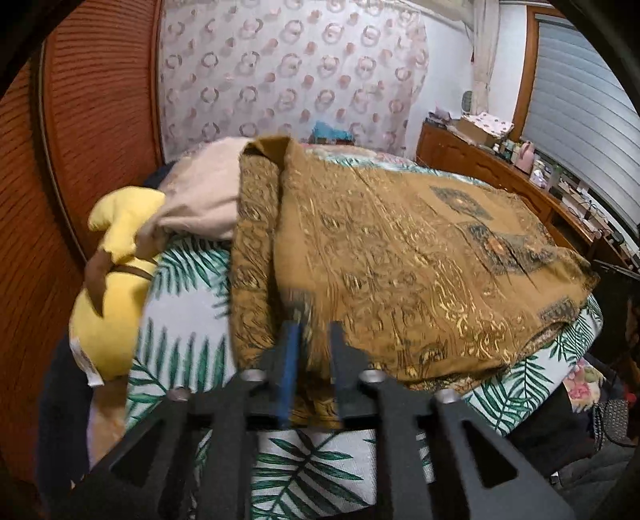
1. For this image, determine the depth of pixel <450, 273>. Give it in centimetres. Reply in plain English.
Pixel <450, 273> is at a depth of 20.5 cm.
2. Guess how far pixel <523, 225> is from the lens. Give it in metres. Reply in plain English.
Along the camera's viewing axis, pixel <523, 225> is 0.350 m out.
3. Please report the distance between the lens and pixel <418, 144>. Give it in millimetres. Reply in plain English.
The camera is separated from pixel <418, 144> by 2031 mm.
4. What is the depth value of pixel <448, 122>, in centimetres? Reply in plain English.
The depth of pixel <448, 122> is 160.7 cm.
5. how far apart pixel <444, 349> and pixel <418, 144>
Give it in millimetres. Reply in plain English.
As the crow flies, pixel <444, 349> to pixel <418, 144> is 2456 mm.
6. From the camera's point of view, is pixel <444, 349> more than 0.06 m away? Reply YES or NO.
YES
